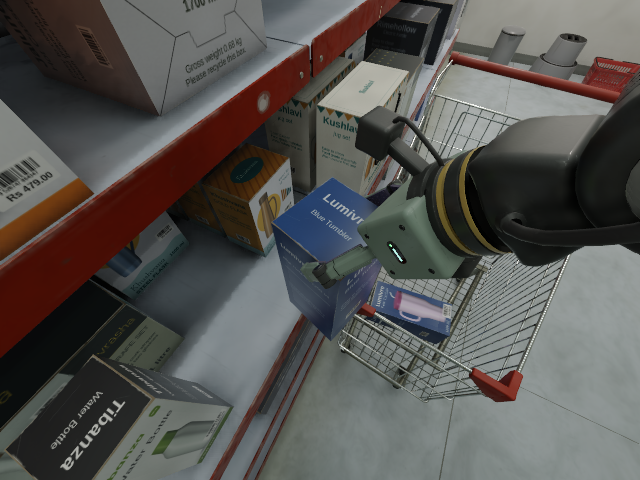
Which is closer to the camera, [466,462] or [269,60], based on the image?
[269,60]

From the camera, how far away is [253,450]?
719 mm

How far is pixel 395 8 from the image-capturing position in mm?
1015

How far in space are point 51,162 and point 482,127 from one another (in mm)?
2999

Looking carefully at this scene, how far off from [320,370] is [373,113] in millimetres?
1296

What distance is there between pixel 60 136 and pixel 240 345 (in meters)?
0.42

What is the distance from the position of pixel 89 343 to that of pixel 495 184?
460 mm

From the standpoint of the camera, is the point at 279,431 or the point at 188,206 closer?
the point at 188,206

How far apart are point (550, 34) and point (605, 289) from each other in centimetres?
315.4

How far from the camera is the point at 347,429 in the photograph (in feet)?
3.68

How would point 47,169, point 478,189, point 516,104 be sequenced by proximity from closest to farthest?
point 478,189, point 47,169, point 516,104

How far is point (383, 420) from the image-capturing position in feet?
3.74

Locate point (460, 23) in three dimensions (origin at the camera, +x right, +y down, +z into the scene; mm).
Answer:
(1590, -2449, 2920)

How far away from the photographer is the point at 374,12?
630 mm

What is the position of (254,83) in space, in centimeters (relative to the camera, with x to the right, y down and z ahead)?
(-8.9, -21.3, 35.1)

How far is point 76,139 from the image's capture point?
0.29 metres

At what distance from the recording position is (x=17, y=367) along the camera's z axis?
311 mm

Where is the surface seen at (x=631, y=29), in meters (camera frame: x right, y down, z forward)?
(3.222, -2.178, 2.670)

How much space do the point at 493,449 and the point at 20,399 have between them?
150.8 cm

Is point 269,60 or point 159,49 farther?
point 269,60

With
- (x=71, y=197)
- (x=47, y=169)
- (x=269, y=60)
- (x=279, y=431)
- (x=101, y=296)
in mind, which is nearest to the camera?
(x=47, y=169)

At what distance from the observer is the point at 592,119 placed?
0.11 metres

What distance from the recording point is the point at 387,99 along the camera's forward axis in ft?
1.81
